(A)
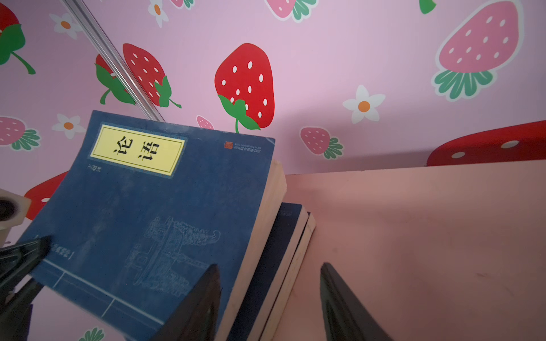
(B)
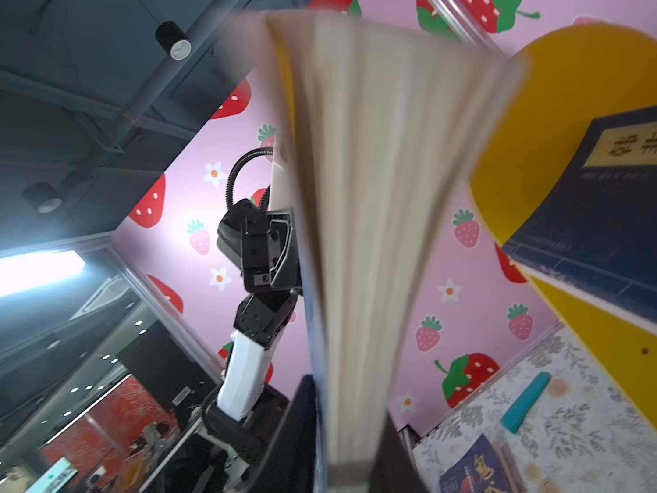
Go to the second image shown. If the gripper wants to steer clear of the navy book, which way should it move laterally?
Left
